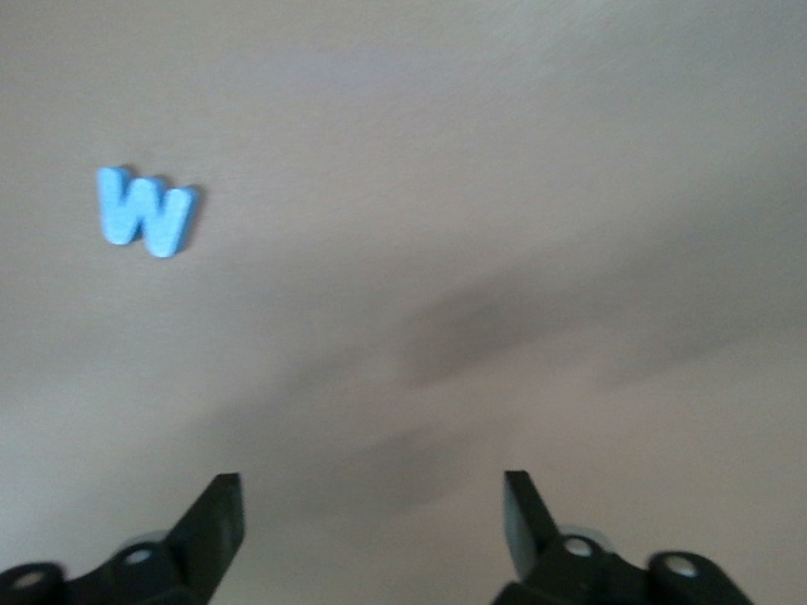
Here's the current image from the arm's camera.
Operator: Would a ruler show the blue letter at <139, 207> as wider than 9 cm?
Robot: nope
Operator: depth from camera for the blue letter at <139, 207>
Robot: 19.9 cm
